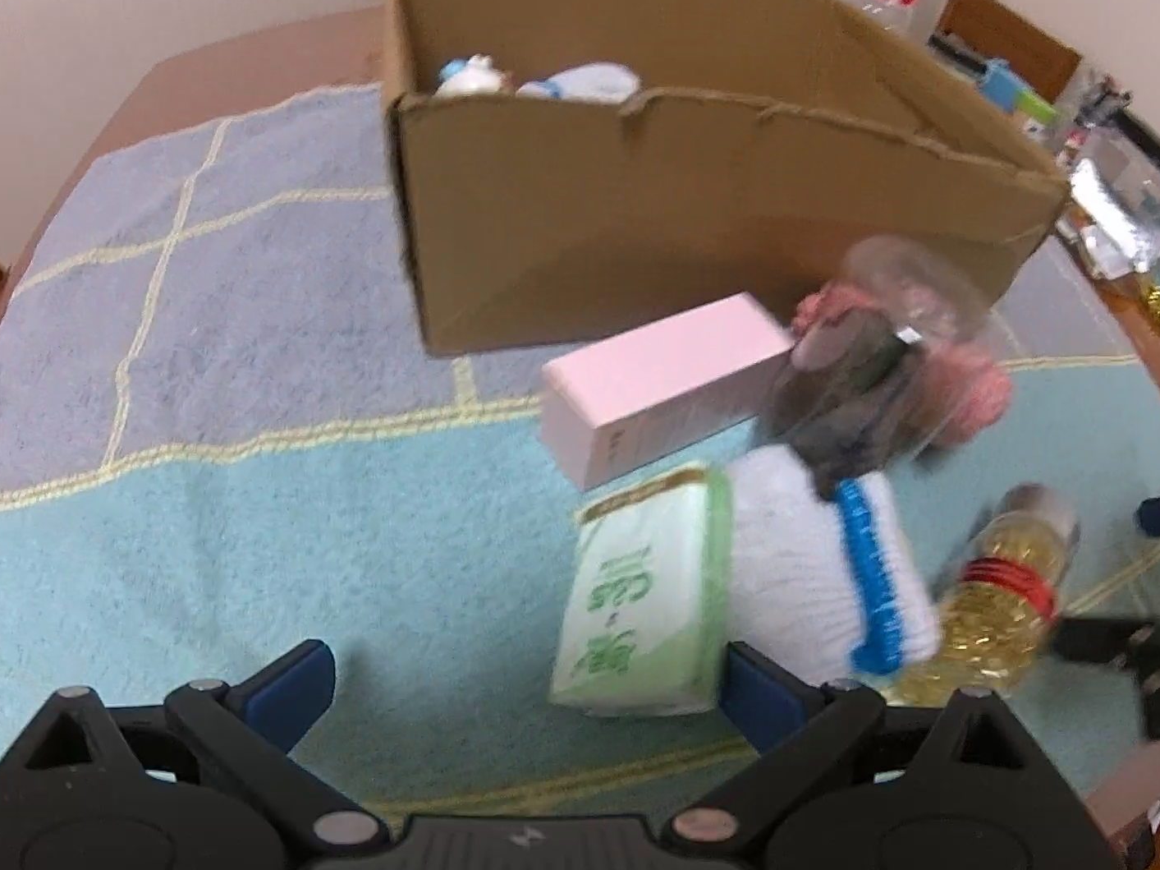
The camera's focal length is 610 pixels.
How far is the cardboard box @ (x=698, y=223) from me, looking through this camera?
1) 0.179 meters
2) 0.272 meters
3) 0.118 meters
1
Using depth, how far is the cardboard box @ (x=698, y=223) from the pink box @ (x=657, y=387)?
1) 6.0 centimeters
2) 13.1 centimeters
1
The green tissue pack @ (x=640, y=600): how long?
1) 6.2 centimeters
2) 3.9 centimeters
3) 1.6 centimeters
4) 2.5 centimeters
1
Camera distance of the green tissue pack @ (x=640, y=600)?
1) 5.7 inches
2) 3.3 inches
1
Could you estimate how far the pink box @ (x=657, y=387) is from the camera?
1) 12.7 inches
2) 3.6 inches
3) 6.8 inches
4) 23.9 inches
3
